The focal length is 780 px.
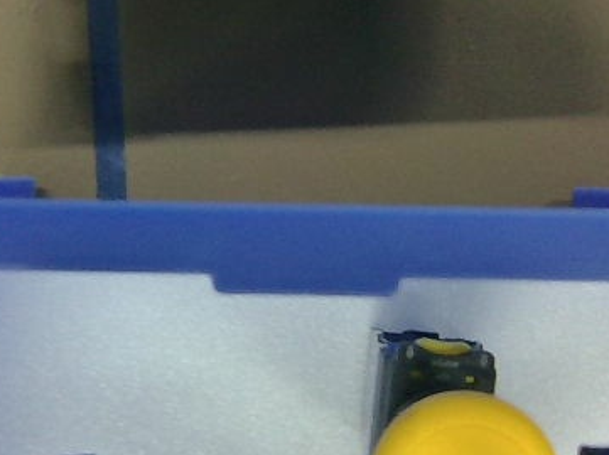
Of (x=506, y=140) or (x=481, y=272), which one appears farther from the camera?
(x=506, y=140)

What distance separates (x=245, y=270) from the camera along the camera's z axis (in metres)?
0.125

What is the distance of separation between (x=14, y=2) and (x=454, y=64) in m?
0.147

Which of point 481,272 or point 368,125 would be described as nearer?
point 481,272

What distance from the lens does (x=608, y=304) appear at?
0.834ft

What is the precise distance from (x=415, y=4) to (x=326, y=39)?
0.103 ft

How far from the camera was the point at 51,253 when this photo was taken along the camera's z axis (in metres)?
0.125

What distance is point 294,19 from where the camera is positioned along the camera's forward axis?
25.3 cm

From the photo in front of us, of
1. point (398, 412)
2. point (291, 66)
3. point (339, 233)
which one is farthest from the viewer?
point (291, 66)

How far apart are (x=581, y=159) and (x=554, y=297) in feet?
0.151

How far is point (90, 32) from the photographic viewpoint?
0.253 metres

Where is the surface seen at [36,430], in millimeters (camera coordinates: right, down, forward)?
(-88, 66, 256)

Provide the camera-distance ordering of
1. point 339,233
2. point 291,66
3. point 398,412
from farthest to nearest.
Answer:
point 291,66
point 398,412
point 339,233

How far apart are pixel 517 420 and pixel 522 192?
3.44 inches

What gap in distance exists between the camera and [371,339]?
255 mm

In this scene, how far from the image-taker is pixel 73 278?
254mm

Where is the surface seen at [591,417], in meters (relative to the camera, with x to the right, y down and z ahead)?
(0.092, 0.061, 0.256)

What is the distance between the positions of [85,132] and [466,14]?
0.131 meters

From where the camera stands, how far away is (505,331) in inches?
10.04

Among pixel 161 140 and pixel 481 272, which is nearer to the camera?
pixel 481 272

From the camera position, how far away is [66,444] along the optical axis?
257 mm

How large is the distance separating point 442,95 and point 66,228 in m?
0.161

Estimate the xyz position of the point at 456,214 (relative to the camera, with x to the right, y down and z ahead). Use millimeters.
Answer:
(24, -2, 124)
